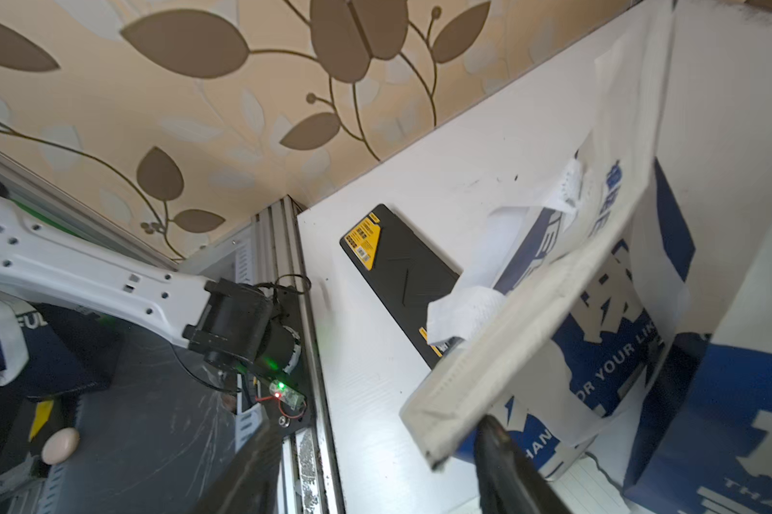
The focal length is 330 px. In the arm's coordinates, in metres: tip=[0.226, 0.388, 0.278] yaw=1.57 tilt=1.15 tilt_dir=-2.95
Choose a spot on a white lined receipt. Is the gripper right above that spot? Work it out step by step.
White lined receipt: at (583, 489)
Where the gripper would land: (493, 494)
Gap right in the image ≈ 0.071 m
Gap up in the image ≈ 0.003 m
Image right, in the arm's axes = (cos(yaw), sin(yaw)) = (cos(1.57), sin(1.57)) = (0.001, 1.000)
Image up, in the arm's axes = (-sin(yaw), cos(yaw)) = (-1.000, 0.001)
Move = gap right * image right + gap up * image up = 0.071 * (0.001, 1.000) + 0.003 * (-1.000, 0.001) = (-0.003, 0.071) m
New position = tip + move = (0.226, 0.388) + (-0.003, 0.071) = (0.223, 0.459) m
Length of the move = sqrt((-0.003)^2 + 0.071^2) = 0.071 m
Lined up (within 0.02 m)? 0.071 >= 0.02, so no
